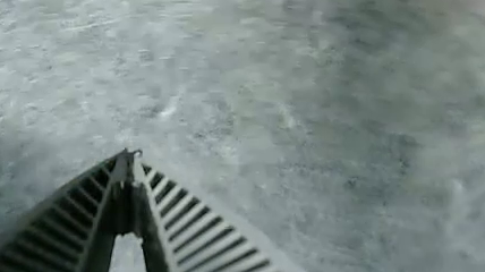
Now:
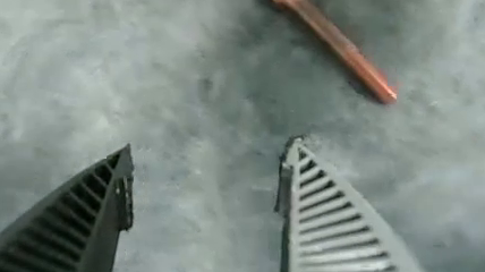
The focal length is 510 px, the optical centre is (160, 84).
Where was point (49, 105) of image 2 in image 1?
[190, 82]
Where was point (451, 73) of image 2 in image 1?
out of view
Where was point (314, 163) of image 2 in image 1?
on the gripper
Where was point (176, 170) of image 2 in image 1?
[326, 211]
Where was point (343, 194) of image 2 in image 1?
on the gripper
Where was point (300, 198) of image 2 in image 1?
on the gripper
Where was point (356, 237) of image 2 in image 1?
on the gripper
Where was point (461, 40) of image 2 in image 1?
out of view
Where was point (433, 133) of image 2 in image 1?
out of view
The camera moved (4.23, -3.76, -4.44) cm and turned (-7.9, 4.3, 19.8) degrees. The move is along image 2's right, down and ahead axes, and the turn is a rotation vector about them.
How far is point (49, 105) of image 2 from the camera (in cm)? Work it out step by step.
Match in image 1: (190, 82)
Lens distortion: small
With the camera's turn undone = (190, 82) rotated by (7.9, -4.3, -19.8) degrees = (138, 9)
Shift in y = 9 - 105 = -96 px
Pixels from centre = 9 - 84 = -75 px
Depth = (focal length · move down - pixels from centre · move ahead) / shift = (510 · (-3.76) - (-75) · (-4.44)) / (-96) = (-1917.6 - 333) / (-96) = -2250.6 / (-96) = 23.4 cm
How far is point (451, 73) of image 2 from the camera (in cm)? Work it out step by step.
Match in image 1: out of view, so can't triangulate
Estimated depth ≈ 22.7 cm
